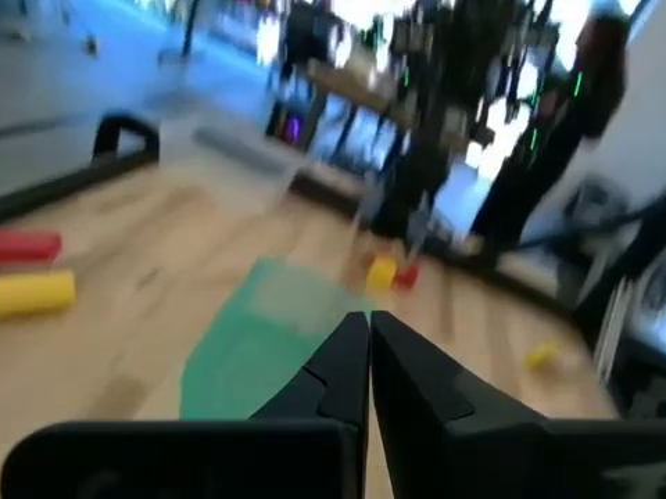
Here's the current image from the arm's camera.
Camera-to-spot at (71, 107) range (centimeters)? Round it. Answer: 270 centimeters.
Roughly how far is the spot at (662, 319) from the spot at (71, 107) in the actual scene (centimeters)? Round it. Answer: 306 centimeters.
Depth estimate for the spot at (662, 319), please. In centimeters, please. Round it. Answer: 81 centimeters.
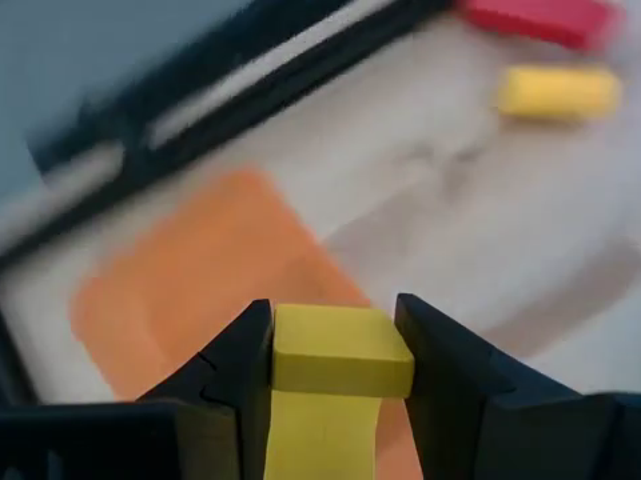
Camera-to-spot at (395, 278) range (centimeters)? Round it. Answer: 28 centimeters.
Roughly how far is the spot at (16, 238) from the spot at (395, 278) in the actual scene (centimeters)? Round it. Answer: 25 centimeters.
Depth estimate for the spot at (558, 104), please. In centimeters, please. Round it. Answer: 28 centimeters.
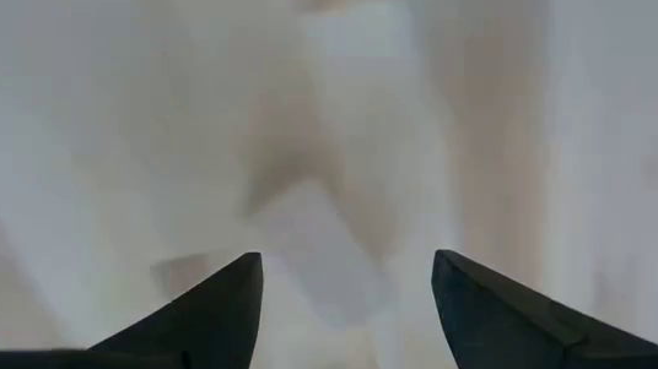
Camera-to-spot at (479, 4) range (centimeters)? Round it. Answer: 14 centimeters.
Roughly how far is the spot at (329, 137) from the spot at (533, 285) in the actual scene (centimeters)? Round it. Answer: 12 centimeters.
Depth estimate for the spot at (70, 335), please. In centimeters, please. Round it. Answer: 18 centimeters.
